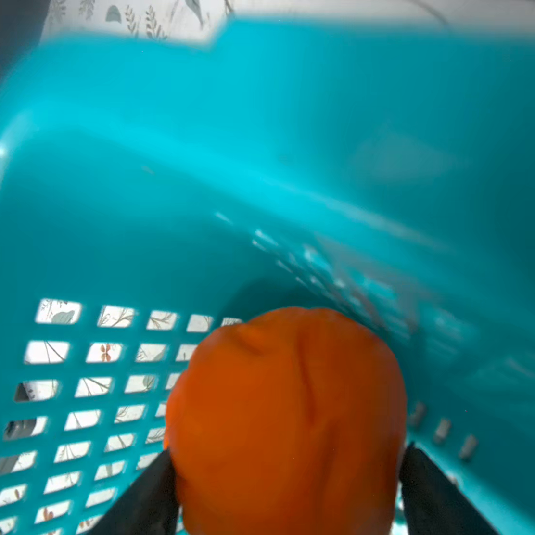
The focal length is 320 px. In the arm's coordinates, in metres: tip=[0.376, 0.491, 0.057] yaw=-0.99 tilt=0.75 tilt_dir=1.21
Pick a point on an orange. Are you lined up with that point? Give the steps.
Orange: at (287, 401)
Spot straight below the gripper: (297, 467)
Error right in the image ≈ 0.008 m, after correcting for the viewing angle (in raw pixels, the point is left of the landing spot)
Error up in the image ≈ 0.023 m
Image right, in the arm's axes = (cos(yaw), sin(yaw)) = (cos(-0.99), sin(-0.99)) = (0.549, -0.836)
Image up, in the arm's axes = (-sin(yaw), cos(yaw)) = (0.836, 0.549)
Move = error right × image right + error up × image up = 0.008 × (0.549, -0.836) + 0.023 × (0.836, 0.549) = (0.024, 0.006) m
Target = tip + move = (0.376, 0.491) + (0.024, 0.006) = (0.400, 0.497) m
Distance to move = √(0.024² + 0.006²) = 0.025 m
Lined up (within 0.02 m)? 0.025 ≥ 0.02, so no
